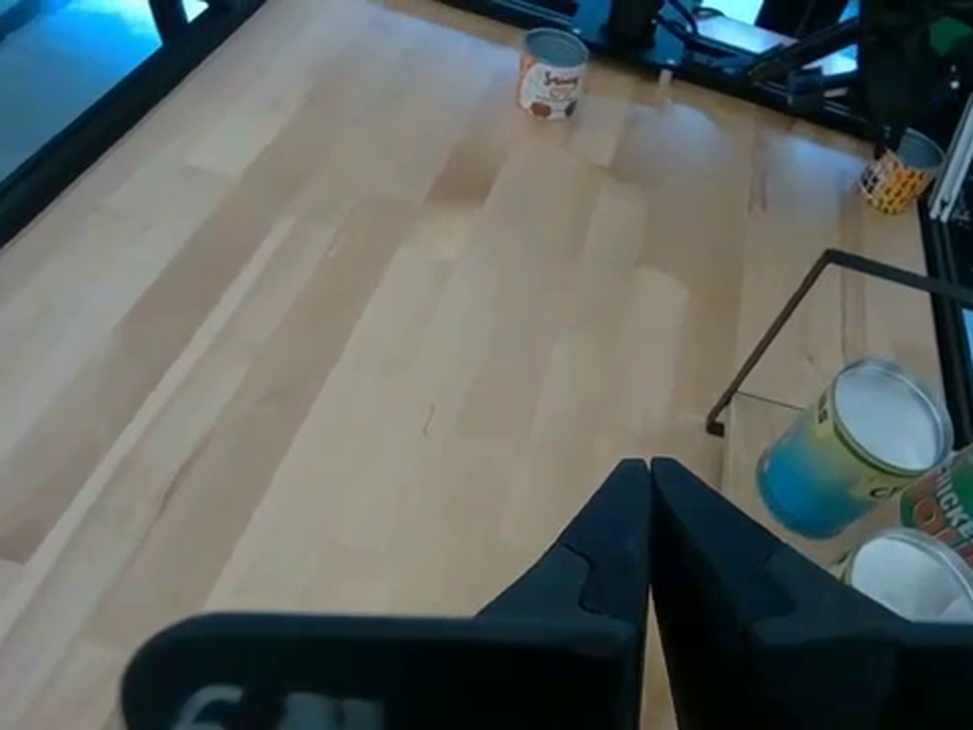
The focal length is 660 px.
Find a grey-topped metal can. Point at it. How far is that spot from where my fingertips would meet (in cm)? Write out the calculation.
Where the fingertips would meet: at (642, 486), depth ≈ 11.0 cm
Grey-topped metal can: at (870, 436), depth ≈ 33.4 cm
Forward = object depth - fingertip depth = 33.4 - 11.0 = 22.4 cm
Right of the fingertips ≈ 13.8 cm
Down from the fingertips ≈ 1.4 cm
Straight-line distance = √(forward² + right² + down²) = √(22.4² + 13.8² + 1.4²) = 26.3 cm
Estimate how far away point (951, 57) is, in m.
0.612
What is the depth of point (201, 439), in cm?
40.5
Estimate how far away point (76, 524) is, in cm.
36.4
